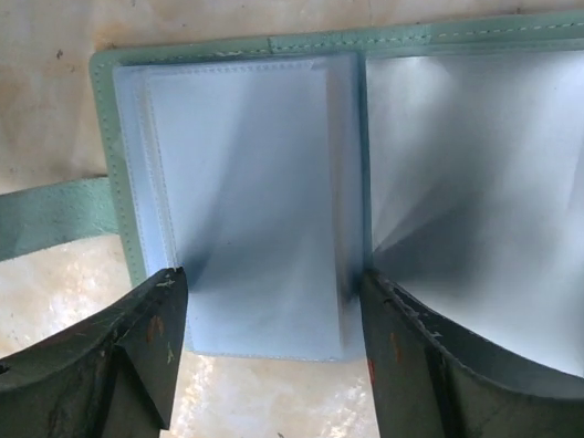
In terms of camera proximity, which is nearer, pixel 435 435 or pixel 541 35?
pixel 435 435

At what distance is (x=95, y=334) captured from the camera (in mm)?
90

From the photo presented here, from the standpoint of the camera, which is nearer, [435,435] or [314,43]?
[435,435]

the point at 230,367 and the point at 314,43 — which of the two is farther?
the point at 230,367

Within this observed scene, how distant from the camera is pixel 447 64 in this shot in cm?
12.2

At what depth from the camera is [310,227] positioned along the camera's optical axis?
5.27 inches

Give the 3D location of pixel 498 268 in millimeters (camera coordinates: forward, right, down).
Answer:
(137, 59, 14)

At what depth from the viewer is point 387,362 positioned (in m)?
0.111

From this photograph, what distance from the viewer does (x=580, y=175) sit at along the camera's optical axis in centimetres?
12.4

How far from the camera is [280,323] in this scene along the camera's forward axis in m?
0.148

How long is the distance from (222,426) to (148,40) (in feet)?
0.486

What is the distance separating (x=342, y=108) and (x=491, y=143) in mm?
40

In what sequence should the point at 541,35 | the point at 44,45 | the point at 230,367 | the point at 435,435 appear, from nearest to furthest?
the point at 435,435
the point at 541,35
the point at 44,45
the point at 230,367

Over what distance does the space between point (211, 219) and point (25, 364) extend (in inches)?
2.83

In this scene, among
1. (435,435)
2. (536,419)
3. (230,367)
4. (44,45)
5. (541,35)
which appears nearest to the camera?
(536,419)

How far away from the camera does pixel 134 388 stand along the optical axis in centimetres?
9.5

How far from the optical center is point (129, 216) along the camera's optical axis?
161 millimetres

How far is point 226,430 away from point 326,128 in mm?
136

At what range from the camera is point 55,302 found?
190mm

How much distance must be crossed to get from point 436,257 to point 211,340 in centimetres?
7.6

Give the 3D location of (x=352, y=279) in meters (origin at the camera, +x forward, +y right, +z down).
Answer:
(0.143, 0.018, 0.018)

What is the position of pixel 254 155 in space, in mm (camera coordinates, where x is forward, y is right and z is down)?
(130, -10, -17)
